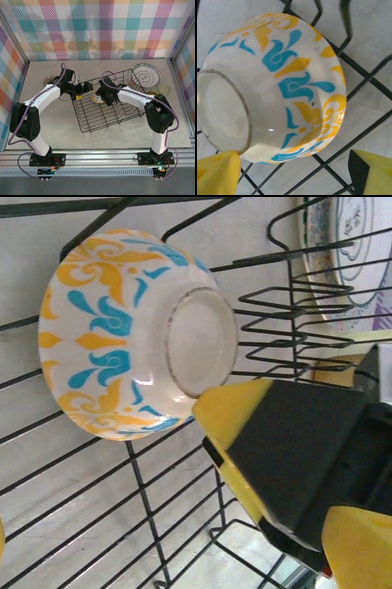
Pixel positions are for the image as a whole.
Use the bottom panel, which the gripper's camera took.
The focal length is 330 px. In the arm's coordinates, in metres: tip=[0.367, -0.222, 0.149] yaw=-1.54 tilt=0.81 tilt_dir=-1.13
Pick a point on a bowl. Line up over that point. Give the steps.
Bowl: at (132, 332)
Where the gripper would land: (2, 437)
Error right in the picture ≈ 0.031 m
Error up in the picture ≈ 0.055 m
Picture right, in the arm's axes = (cos(yaw), sin(yaw)) = (cos(-1.54), sin(-1.54)) = (0.031, -1.000)
Picture up, in the arm's axes = (-sin(yaw), cos(yaw)) = (1.000, 0.031)
Move = error right * picture right + error up * picture up = 0.031 * (0.031, -1.000) + 0.055 * (1.000, 0.031) = (0.056, -0.029) m
New position = tip + move = (0.367, -0.222) + (0.056, -0.029) = (0.423, -0.251) m
Length of the move = sqrt(0.056^2 + (-0.029)^2) = 0.063 m
Lined up already (within 0.02 m)? 0.063 >= 0.02, so no
